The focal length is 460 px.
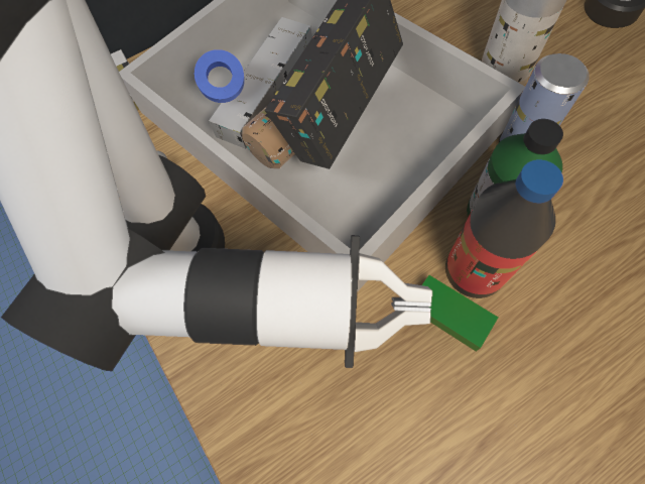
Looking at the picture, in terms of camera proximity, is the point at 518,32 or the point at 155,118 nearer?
the point at 518,32

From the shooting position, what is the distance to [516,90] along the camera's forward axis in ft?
1.73

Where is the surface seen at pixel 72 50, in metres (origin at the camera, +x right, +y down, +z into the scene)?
(-0.119, -0.091, 0.217)

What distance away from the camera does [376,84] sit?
1.797 ft

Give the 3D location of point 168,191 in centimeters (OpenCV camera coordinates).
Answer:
(-14.0, -4.7, 41.6)

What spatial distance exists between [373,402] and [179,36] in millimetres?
513

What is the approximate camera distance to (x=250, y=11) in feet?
2.18

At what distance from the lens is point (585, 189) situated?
556 mm

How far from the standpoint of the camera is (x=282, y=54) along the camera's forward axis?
620 mm

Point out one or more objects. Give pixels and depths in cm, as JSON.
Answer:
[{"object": "box", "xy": [261, 79], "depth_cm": 60.5}, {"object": "bottle", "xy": [504, 230], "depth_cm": 37.5}]

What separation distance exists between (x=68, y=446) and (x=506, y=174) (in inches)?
44.18

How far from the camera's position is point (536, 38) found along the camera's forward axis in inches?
21.29

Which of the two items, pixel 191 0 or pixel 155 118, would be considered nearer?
pixel 155 118

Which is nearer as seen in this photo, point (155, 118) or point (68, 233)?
point (68, 233)

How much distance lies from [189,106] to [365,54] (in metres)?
0.27

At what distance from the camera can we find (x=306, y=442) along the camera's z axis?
0.46m

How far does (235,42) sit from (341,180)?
11.32 inches

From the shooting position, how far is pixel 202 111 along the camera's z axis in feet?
2.08
